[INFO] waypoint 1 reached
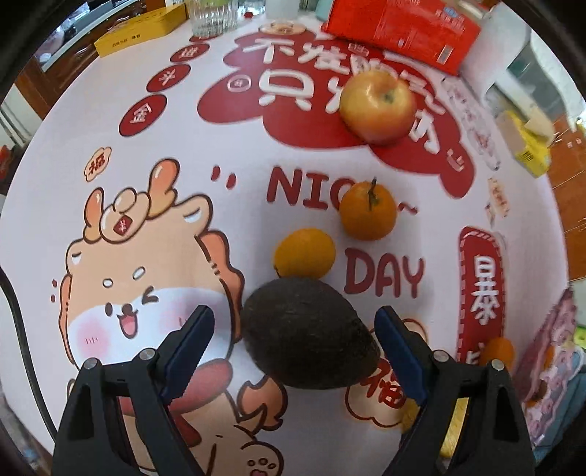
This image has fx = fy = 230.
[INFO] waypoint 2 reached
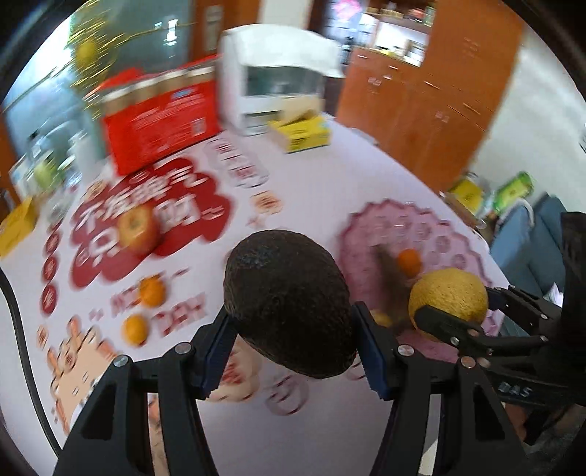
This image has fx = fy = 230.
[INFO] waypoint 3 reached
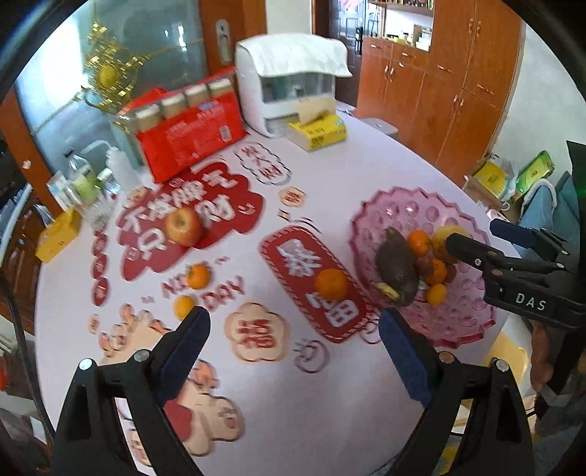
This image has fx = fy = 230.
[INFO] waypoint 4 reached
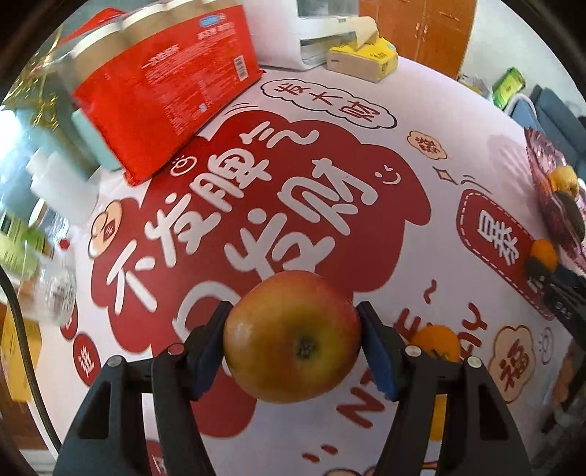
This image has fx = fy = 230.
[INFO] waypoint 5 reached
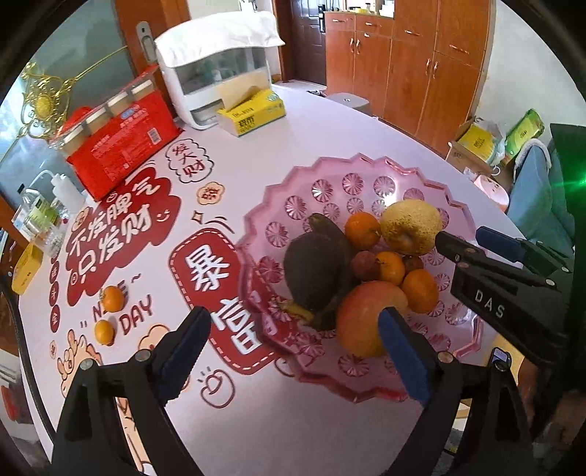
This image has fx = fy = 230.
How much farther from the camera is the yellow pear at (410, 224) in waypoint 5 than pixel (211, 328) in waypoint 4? 11.7 cm
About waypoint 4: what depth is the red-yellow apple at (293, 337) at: 7.9 cm
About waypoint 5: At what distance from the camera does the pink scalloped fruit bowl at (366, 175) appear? 27.3 cm
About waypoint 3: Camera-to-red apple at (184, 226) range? 34.2 cm
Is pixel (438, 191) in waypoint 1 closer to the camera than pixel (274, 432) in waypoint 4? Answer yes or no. no
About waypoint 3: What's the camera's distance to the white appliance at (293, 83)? 47.8 cm
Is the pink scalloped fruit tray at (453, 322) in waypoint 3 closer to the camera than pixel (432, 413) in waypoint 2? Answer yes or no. no
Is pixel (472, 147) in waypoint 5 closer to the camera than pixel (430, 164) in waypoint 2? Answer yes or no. yes
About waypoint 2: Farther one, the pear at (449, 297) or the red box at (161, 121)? the red box
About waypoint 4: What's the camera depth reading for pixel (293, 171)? 20.8 cm
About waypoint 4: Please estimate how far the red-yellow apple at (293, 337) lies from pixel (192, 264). 12.7 cm
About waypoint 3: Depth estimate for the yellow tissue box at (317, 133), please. 50.2 cm
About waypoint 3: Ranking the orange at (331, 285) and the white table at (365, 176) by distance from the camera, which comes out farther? the white table
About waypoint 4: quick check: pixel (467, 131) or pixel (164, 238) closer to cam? pixel (164, 238)
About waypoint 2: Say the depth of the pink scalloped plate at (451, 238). 31.3 cm
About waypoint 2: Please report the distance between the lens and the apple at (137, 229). 25.3 cm
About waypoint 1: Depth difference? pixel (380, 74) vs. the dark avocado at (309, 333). 3.9 cm
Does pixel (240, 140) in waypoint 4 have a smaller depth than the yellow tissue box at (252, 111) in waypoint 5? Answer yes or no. yes
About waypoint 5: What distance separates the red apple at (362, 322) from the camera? 15.7 cm
